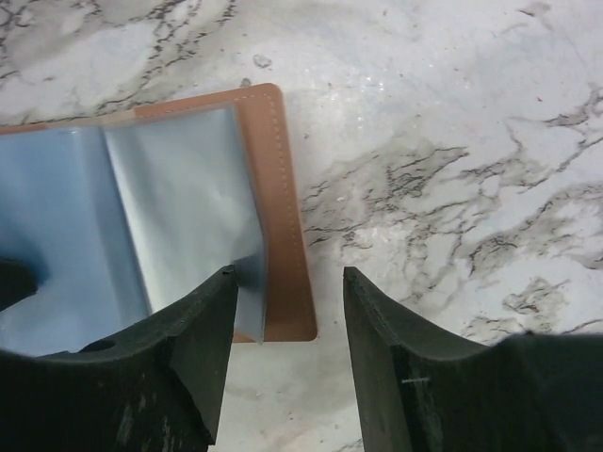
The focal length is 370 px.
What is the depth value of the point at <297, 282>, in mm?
149 mm.
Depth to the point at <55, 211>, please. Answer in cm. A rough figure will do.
15 cm.
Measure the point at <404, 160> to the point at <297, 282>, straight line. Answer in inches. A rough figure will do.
3 in.
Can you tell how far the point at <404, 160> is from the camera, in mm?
169 mm.
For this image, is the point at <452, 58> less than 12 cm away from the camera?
No.
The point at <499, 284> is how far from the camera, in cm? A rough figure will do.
19 cm.
